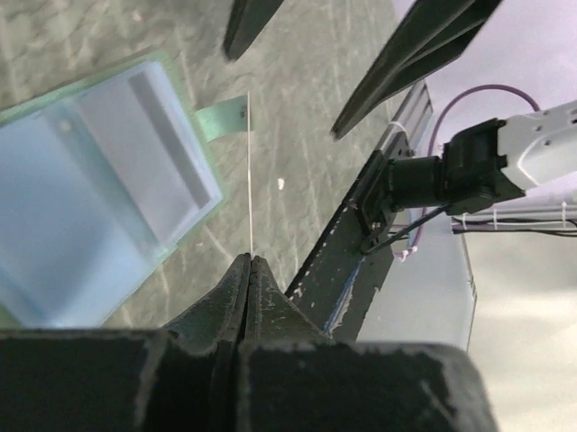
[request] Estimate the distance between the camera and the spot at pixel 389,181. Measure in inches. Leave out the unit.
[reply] 19.0
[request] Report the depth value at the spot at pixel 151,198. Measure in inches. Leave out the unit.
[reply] 8.4
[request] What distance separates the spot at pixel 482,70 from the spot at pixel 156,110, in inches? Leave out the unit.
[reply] 24.0
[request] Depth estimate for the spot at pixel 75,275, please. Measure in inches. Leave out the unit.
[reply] 6.9
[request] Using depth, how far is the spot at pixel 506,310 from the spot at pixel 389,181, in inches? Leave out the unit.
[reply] 34.8
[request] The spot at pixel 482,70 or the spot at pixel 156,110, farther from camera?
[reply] spot at pixel 482,70
